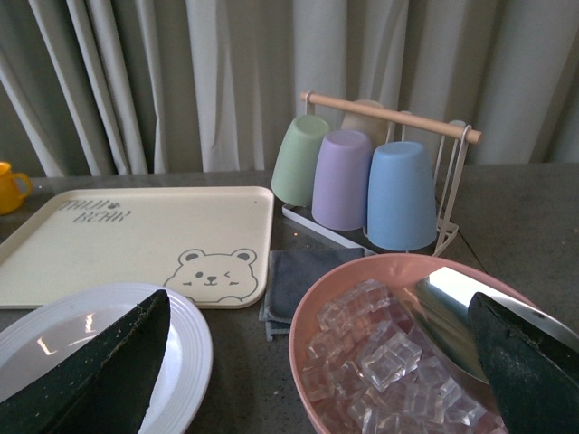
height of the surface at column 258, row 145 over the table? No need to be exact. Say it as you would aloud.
Forty-nine millimetres.
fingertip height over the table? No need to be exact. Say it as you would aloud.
Two hundred twenty-six millimetres.
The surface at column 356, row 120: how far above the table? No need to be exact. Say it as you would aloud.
One hundred forty-two millimetres.
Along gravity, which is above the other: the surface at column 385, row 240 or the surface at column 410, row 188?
The surface at column 410, row 188.
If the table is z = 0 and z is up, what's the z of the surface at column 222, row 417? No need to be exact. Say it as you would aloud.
Zero millimetres.
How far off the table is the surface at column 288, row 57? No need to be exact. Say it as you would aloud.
One hundred ninety-six millimetres.
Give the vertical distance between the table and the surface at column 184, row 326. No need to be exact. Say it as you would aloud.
Thirty-three millimetres.
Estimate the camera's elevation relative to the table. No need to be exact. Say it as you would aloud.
Three hundred millimetres.
